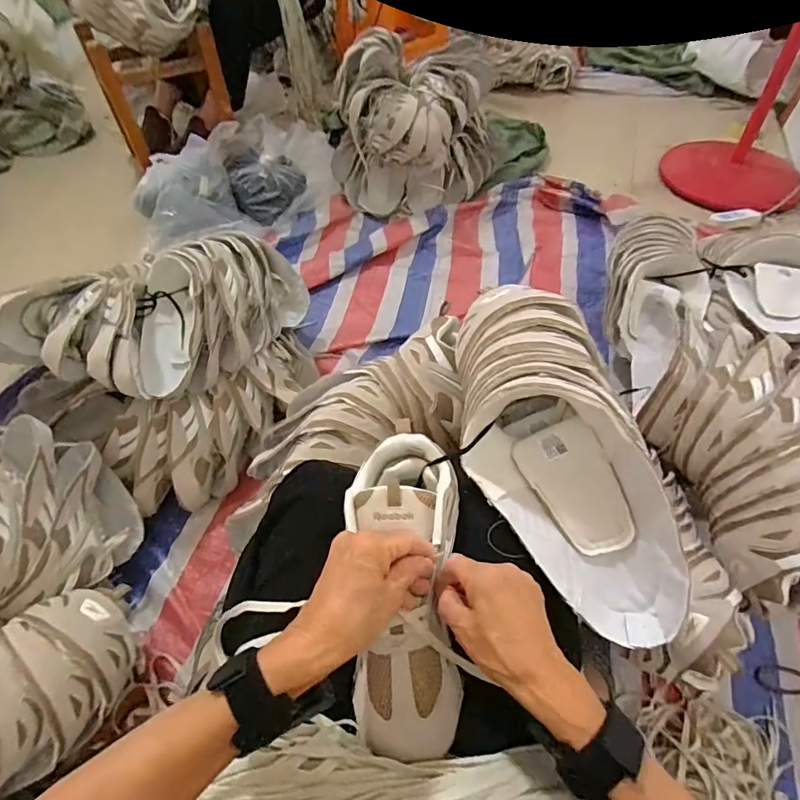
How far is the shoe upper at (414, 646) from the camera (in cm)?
40.5
